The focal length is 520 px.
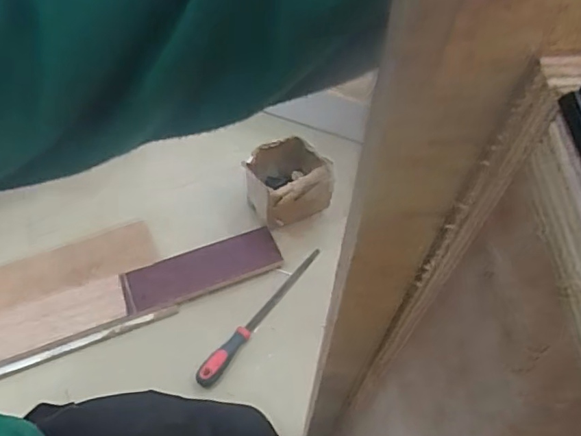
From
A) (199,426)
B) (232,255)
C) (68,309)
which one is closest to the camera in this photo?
(199,426)

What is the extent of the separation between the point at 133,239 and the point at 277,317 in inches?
11.64

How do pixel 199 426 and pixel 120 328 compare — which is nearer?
pixel 199 426

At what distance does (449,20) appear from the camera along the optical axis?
0.395 feet

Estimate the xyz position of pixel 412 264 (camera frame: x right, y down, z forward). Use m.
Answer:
(0.053, 0.020, 0.228)

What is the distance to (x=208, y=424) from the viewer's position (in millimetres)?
563

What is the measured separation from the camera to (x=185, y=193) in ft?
3.26

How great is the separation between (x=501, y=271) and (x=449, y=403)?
69 millimetres

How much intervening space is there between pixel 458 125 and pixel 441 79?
2.1 centimetres

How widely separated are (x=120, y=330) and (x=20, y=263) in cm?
23.6

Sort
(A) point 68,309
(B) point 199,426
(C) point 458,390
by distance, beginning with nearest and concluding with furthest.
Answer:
(C) point 458,390
(B) point 199,426
(A) point 68,309

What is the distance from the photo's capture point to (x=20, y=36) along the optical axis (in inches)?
6.28

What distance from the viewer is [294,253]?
2.982 ft

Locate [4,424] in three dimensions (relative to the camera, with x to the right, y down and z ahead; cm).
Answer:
(-26.2, 18.9, 46.0)

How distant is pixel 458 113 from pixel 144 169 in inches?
35.79

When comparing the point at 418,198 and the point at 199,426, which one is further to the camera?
the point at 199,426

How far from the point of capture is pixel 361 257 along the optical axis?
226mm

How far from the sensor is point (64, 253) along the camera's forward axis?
35.37 inches

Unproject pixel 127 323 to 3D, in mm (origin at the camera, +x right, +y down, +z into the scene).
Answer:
(-261, 170, 816)

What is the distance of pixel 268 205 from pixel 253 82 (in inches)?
28.09

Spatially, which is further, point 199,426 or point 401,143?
point 199,426

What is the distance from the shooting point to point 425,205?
7.42 inches

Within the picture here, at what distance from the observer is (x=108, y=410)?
1.737 feet
